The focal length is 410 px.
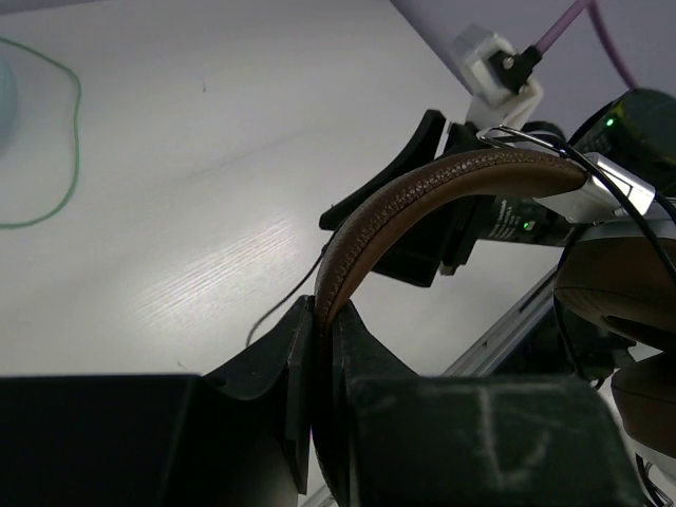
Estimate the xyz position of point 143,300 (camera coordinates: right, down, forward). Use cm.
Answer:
(-21.4, 4.4, 44.4)

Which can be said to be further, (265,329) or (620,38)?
(620,38)

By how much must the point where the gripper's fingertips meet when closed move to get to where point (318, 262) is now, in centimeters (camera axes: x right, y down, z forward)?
(-2.3, -1.2, 37.8)

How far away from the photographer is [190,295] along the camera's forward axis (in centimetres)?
46.2

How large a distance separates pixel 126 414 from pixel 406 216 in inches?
3.97

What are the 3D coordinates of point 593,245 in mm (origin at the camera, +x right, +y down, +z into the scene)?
(96, -5, 156)

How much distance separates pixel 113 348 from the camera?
41.7 cm

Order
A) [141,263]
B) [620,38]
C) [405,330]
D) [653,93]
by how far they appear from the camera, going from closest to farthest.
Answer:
1. [653,93]
2. [141,263]
3. [405,330]
4. [620,38]

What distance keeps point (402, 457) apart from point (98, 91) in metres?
0.627

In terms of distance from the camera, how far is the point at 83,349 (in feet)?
1.336

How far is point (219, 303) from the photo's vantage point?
0.469 meters

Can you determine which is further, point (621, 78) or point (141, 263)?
point (621, 78)

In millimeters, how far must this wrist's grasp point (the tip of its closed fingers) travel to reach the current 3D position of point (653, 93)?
244

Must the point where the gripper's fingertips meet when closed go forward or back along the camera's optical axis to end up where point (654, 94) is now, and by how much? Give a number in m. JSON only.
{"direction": "forward", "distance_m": 0.095}

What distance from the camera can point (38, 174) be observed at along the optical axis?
0.457 metres

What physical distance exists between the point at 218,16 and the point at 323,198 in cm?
34.7

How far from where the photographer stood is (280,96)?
2.026 feet

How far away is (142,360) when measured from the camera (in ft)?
1.382

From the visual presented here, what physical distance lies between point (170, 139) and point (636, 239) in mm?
524

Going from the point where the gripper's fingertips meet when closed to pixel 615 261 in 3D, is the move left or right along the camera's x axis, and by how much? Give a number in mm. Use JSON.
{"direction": "right", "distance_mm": 105}

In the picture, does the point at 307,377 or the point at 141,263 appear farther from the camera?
the point at 141,263

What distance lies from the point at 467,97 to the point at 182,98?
505 mm

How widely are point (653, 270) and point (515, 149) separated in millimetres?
65

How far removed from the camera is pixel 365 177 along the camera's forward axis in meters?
0.611

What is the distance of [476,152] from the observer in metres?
0.129

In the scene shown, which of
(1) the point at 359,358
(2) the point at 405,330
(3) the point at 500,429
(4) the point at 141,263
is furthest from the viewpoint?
(2) the point at 405,330

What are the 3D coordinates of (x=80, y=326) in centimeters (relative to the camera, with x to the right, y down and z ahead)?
(-26.3, 6.8, 41.4)
